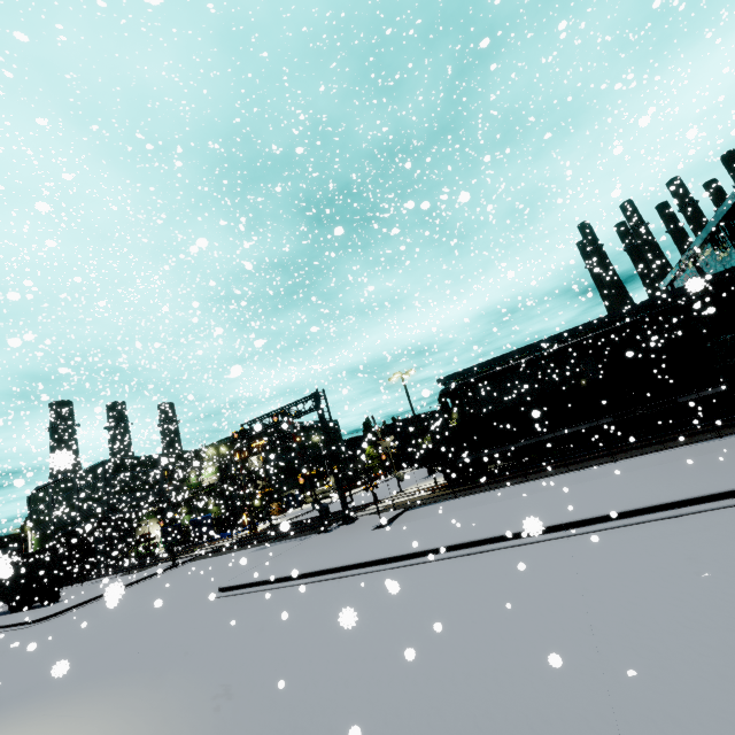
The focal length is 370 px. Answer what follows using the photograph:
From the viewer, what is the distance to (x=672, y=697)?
13.1ft

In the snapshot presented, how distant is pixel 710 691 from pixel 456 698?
2.86 metres

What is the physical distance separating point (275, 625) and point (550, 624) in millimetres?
7225

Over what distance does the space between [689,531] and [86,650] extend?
18877 millimetres

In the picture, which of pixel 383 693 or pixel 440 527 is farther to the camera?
pixel 440 527

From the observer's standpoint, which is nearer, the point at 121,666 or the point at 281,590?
the point at 121,666

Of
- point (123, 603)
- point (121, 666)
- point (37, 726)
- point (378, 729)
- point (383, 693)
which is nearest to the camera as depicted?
point (378, 729)

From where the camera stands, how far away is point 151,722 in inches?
266

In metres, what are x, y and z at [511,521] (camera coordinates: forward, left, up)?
(12.09, -4.74, -5.08)

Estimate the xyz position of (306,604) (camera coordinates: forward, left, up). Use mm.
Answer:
(10828, 1810, -6988)

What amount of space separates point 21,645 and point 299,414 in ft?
57.0

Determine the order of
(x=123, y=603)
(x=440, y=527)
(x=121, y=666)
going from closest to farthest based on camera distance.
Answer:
(x=121, y=666)
(x=440, y=527)
(x=123, y=603)

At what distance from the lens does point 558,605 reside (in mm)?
6566

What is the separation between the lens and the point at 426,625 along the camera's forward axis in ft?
24.0

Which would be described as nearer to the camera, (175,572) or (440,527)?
(440,527)

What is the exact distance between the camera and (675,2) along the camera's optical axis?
12.1m

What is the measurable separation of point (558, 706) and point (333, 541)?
50.9 ft

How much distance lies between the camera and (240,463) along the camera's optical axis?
41.1 m

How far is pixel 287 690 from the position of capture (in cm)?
644

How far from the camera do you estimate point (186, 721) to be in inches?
253

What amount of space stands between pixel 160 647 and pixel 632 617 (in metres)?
12.4

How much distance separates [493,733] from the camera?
423cm

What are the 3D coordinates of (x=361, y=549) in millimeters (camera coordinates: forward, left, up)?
(14719, 253, -7290)
